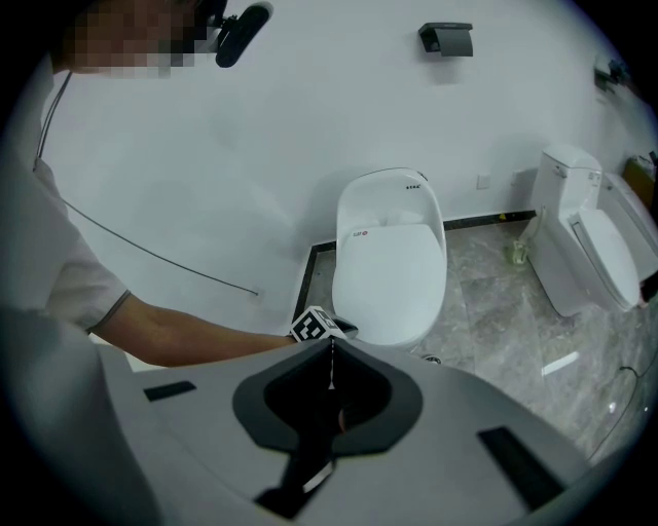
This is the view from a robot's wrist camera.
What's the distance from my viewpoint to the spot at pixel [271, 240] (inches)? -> It's 36.1 inches away.
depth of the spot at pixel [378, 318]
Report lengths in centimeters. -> The spot at pixel [378, 318] sits about 42.3 centimeters away.
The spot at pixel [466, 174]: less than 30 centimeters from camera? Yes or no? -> No
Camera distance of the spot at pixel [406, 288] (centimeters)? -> About 43.6 centimeters.
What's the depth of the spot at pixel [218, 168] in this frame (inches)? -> Its depth is about 23.9 inches.
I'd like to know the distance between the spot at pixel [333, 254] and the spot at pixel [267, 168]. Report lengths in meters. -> Just about 0.784 meters.
